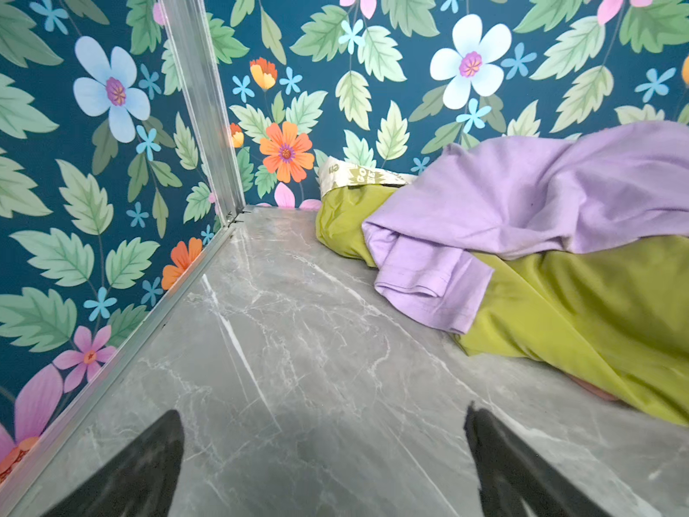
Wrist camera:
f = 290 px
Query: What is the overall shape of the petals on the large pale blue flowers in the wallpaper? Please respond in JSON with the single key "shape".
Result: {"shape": "oval"}
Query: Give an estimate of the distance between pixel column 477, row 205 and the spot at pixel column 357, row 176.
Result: The vector from pixel column 477, row 205 to the spot at pixel column 357, row 176 has a length of 0.150 m.
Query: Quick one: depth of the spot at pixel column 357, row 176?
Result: Along the camera's viewing axis, the spot at pixel column 357, row 176 is 0.378 m out.
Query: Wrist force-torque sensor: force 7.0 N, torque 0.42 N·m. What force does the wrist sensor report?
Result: 7.0 N
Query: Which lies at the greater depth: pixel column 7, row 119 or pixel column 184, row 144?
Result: Out of pixel column 7, row 119 and pixel column 184, row 144, the one further from the camera is pixel column 184, row 144.
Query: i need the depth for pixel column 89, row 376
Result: In camera coordinates, pixel column 89, row 376 has a depth of 0.290 m.
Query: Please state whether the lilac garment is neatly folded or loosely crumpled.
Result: The lilac garment is loosely crumpled.
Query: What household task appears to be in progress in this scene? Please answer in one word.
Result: Laundry
